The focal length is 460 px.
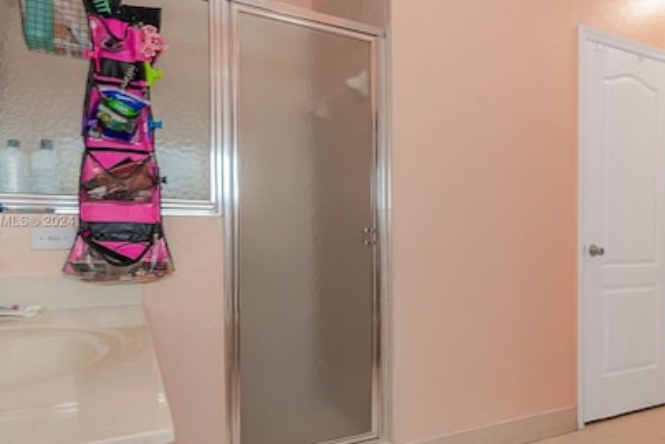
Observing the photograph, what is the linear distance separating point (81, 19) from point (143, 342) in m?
1.21

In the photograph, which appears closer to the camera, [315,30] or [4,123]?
[4,123]

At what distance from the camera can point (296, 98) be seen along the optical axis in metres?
2.06

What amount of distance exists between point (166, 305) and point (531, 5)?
2.28 m

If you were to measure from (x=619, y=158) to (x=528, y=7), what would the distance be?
3.34ft

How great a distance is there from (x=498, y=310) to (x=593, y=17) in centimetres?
176

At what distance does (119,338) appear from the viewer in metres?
1.26

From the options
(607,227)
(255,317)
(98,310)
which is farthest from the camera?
(607,227)

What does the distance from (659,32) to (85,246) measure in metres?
3.27

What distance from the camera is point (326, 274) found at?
2.10m

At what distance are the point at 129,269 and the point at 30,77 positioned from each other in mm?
729

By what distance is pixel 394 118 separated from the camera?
207 centimetres

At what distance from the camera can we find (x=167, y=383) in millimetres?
1813

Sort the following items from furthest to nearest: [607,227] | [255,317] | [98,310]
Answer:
1. [607,227]
2. [255,317]
3. [98,310]

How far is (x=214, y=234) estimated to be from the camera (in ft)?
6.09

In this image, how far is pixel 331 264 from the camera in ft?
6.93

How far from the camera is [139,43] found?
1.69 meters

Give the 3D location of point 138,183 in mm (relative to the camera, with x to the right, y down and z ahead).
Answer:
(-651, -133, 1688)

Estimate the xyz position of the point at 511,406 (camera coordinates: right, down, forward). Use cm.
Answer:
(94, 96, 229)

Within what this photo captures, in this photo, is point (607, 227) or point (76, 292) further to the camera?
point (607, 227)

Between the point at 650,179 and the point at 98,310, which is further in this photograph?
the point at 650,179

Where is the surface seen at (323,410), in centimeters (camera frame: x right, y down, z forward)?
(-3, 84, 209)

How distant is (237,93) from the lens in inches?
76.2
